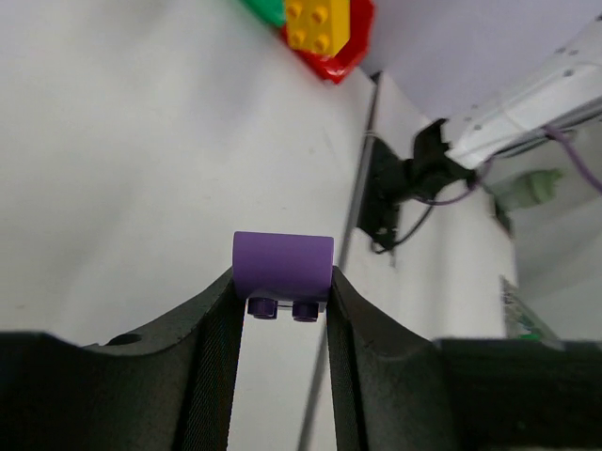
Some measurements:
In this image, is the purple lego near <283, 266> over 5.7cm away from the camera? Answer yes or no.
Yes.
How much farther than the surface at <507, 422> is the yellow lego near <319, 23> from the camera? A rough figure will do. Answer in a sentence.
The yellow lego near <319, 23> is farther by 16cm.
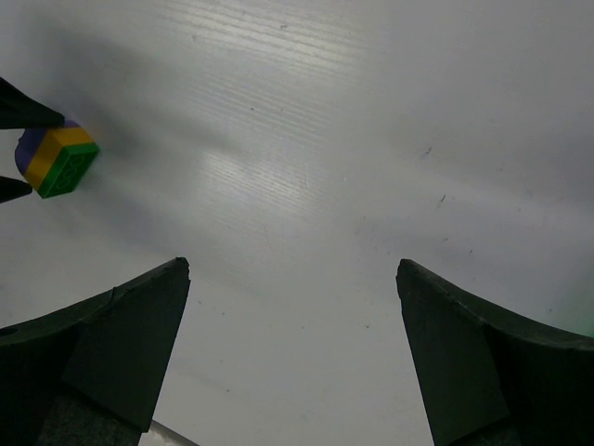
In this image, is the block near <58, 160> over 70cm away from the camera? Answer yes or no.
No.
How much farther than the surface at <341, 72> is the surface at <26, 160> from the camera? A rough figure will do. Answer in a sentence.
The surface at <26, 160> is farther by 7cm.
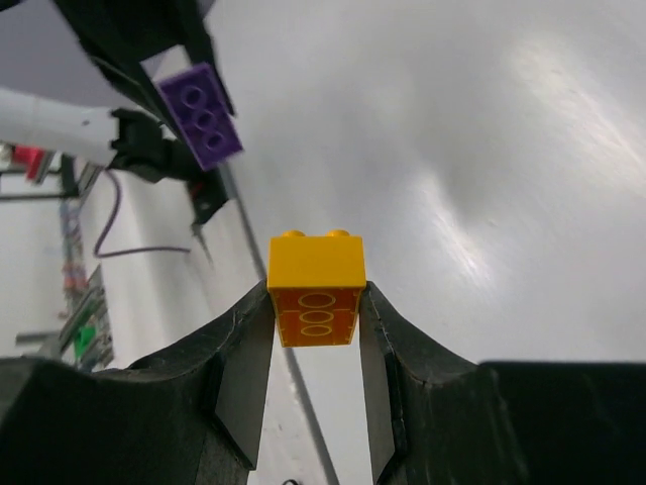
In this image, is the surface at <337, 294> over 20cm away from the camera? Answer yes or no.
No.
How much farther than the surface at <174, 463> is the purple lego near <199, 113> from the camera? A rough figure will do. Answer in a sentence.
The purple lego near <199, 113> is farther by 18cm.
